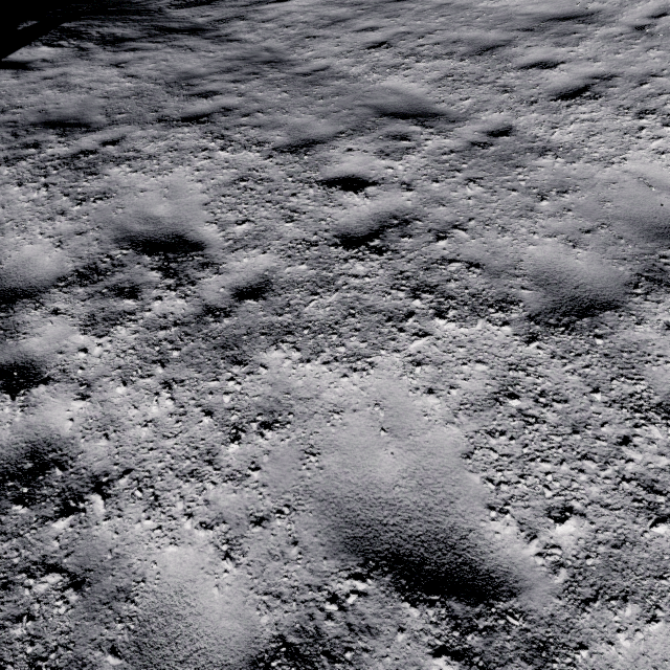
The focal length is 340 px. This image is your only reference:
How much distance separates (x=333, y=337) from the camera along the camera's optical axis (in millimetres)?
3098

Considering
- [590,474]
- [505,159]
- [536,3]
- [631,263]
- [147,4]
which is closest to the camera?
[590,474]

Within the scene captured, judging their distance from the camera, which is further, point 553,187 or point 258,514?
point 553,187

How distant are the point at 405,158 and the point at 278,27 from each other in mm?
7135

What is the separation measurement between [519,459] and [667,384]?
1.35 m

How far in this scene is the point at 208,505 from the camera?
2.47 meters

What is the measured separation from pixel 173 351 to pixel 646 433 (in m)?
3.93

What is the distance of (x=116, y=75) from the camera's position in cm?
720

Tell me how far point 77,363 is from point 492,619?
12.8ft

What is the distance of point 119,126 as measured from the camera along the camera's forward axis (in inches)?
222

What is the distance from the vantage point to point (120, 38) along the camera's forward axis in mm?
8992

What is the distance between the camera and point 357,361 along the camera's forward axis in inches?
116

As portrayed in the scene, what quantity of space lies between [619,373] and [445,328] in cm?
137

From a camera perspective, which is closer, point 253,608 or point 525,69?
point 253,608

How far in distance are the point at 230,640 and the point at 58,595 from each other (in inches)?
48.7

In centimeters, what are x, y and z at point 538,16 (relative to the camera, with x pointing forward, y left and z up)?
(645, -392, 614)

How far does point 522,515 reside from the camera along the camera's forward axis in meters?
2.26

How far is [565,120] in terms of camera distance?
4566 millimetres

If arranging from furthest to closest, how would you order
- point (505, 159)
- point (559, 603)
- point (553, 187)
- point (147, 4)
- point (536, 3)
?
point (147, 4), point (536, 3), point (505, 159), point (553, 187), point (559, 603)

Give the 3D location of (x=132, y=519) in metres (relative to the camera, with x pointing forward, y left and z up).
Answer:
(2.47, 1.49, -1.36)

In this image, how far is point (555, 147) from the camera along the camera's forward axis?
4.37m

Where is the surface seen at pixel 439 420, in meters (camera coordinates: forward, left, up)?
(2.62, -0.82, -0.67)
